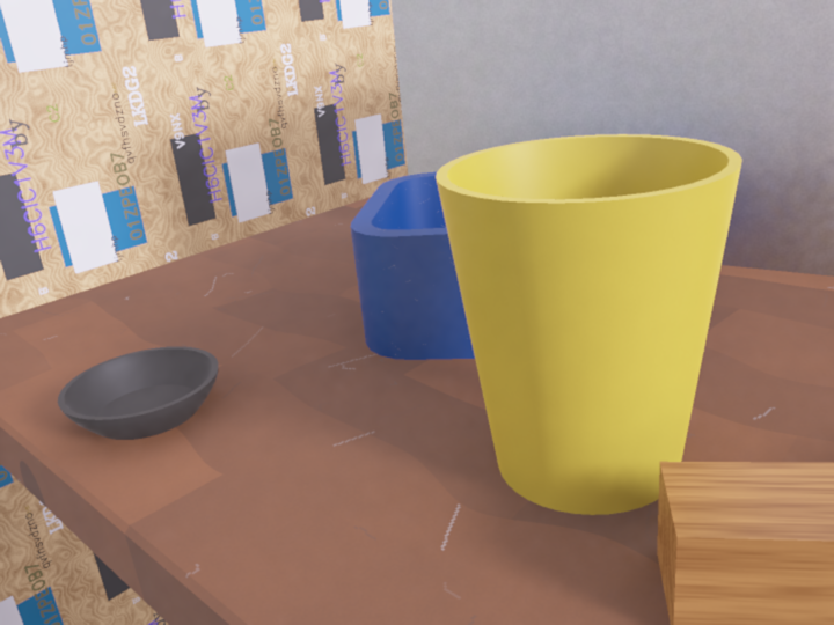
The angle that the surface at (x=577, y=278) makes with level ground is 83 deg.
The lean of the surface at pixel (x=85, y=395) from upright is 34 deg.
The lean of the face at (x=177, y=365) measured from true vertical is 34 deg.
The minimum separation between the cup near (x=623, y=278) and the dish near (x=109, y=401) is 107 mm.
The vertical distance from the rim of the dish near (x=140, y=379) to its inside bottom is 12 mm.
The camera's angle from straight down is 68 deg.
